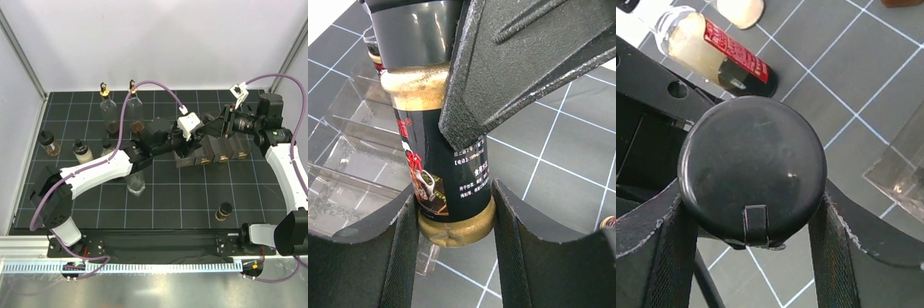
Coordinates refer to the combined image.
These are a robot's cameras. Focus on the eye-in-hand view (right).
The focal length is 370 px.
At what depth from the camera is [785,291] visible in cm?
44.4

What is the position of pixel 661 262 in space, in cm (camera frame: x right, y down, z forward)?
(-2.4, 2.4, 8.4)

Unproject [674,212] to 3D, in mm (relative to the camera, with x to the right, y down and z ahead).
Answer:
(-25, 15, 97)

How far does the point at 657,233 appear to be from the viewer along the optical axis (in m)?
0.082

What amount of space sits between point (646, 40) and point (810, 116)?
495 millimetres

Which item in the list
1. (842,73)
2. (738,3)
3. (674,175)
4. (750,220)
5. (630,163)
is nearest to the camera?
(750,220)

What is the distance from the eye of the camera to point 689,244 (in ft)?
0.377

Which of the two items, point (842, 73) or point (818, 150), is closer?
point (818, 150)

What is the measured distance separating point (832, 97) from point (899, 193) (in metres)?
0.150

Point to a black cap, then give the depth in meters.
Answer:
(751, 172), 0.099 meters

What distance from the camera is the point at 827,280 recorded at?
10.4 cm

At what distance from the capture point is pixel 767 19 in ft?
1.934

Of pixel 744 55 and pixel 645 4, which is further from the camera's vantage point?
pixel 744 55

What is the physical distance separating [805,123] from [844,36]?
424 millimetres

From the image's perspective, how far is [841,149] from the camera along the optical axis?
450 mm

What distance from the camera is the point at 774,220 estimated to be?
98mm

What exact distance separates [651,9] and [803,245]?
12.46 inches

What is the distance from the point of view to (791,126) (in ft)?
0.337
